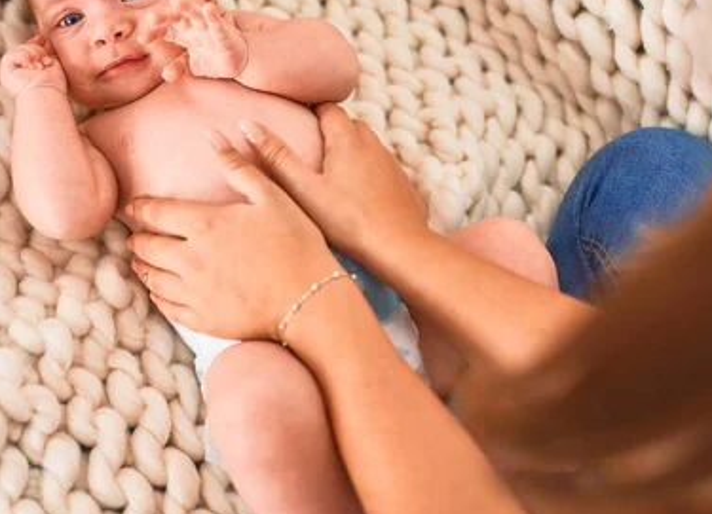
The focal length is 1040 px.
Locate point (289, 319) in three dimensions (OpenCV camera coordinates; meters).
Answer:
(-0.05, 0.05, 0.76)

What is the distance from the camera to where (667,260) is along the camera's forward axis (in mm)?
360

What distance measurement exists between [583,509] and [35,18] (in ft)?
2.39

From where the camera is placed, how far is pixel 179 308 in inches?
31.4

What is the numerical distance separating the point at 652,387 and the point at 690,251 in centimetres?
5

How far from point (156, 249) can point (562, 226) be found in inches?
16.5

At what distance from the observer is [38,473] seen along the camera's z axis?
2.48 feet

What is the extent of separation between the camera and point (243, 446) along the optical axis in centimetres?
70

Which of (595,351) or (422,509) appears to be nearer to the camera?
(595,351)

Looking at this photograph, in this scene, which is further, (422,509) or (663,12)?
(663,12)

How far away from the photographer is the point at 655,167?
0.94 m

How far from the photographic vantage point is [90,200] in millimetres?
809

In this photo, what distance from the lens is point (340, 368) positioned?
2.37 feet

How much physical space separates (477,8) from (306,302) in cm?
49

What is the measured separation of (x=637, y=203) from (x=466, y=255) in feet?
0.66

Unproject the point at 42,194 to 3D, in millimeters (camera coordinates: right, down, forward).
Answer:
(-240, -48, 790)

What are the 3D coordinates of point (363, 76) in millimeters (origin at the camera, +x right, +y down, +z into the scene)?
(8, -181, 1039)

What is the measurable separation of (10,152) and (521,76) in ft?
1.76

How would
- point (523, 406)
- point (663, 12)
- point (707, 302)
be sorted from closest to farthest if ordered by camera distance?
point (707, 302) → point (523, 406) → point (663, 12)

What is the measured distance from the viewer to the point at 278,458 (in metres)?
0.70

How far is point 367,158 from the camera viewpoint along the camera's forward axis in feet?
2.90

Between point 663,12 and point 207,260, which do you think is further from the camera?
point 663,12

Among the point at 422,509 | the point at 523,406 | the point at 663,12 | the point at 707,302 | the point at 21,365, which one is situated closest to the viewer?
the point at 707,302
